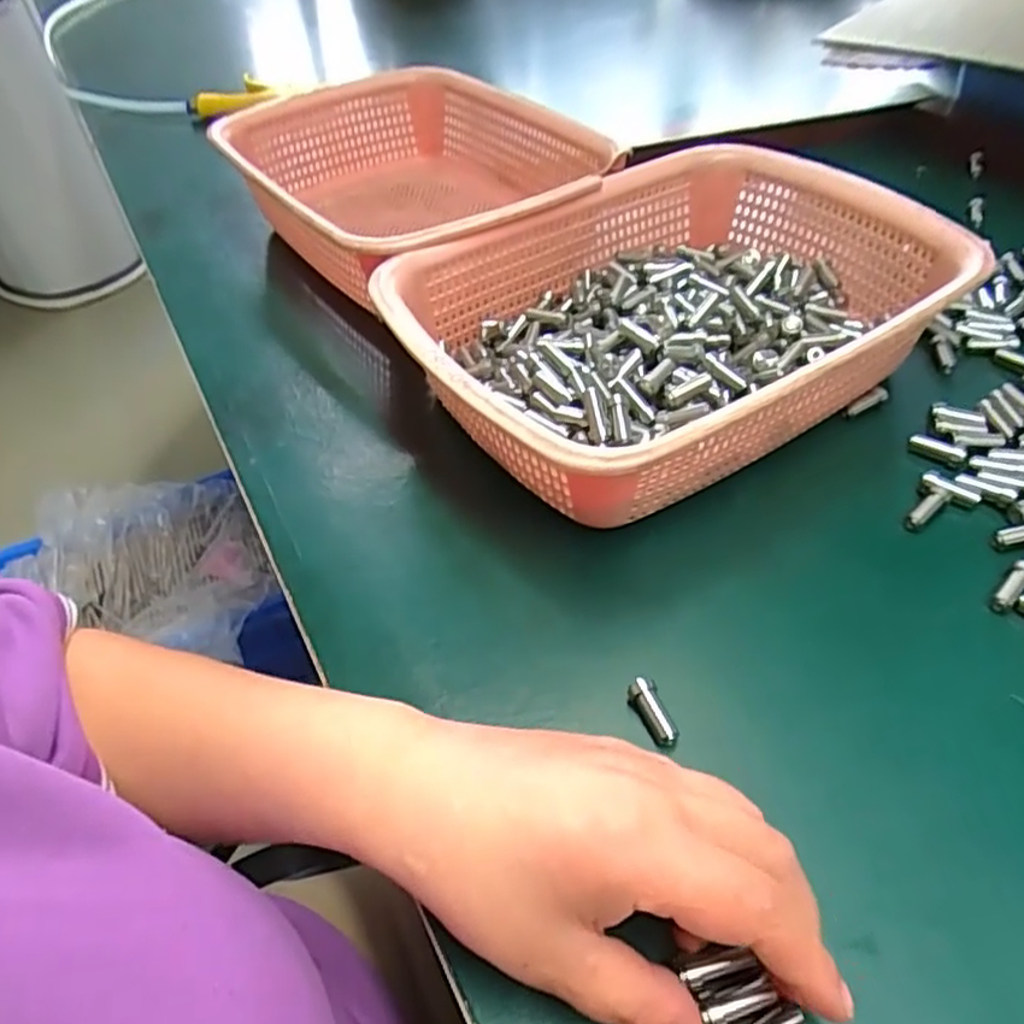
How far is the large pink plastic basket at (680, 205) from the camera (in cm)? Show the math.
Edge pixels: (448, 412), (959, 223)
Physical size ~ 30.3 cm
Size in pixels = sqrt((959 - 448)**2 + (412 - 223)**2) = 545 px
Focal length ~ 760 px
Depth = focal length * physical size / size in pixels = 760 * 30.3 / 545 = 42.3 cm
